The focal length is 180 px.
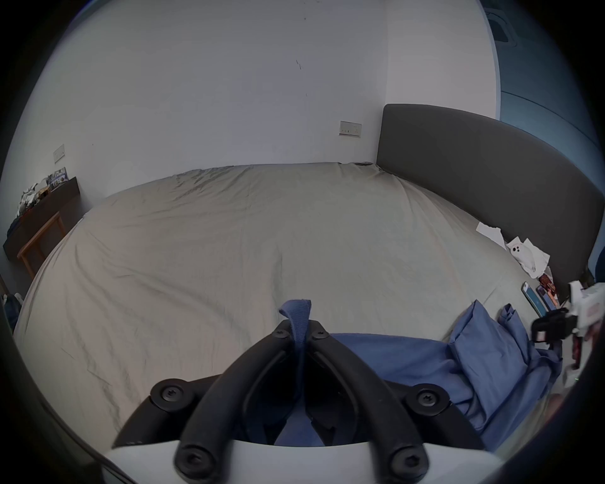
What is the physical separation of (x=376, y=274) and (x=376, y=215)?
0.26 m

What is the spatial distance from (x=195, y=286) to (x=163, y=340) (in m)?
0.10

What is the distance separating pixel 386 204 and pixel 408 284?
1.231ft

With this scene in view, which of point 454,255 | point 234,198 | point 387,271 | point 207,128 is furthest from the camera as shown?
point 207,128

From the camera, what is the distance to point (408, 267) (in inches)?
12.56

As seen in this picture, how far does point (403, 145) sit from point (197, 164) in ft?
4.16

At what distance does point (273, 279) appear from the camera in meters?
0.28

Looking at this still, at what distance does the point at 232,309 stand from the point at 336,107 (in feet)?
4.05

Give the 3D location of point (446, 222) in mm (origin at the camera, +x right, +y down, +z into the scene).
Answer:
(515, -73, 507)

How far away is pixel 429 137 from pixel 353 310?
104.5 centimetres

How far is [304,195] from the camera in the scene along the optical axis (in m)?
0.60

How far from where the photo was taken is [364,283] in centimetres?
28.4

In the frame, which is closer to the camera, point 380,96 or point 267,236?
point 267,236

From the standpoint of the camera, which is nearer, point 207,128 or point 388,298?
point 388,298

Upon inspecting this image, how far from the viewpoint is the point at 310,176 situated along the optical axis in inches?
31.44

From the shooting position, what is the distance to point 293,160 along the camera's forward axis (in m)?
1.06

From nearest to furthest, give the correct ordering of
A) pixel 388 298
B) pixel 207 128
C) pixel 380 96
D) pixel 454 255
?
pixel 388 298 < pixel 454 255 < pixel 207 128 < pixel 380 96

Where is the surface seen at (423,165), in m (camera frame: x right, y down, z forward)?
(0.694, -0.448, 0.825)

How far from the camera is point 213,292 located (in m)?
0.25

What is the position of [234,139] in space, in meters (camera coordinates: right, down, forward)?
(-0.392, -0.595, 0.869)

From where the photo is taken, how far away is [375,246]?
14.69 inches

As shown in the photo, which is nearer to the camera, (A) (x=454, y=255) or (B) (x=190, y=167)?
(A) (x=454, y=255)

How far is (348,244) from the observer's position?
375 millimetres
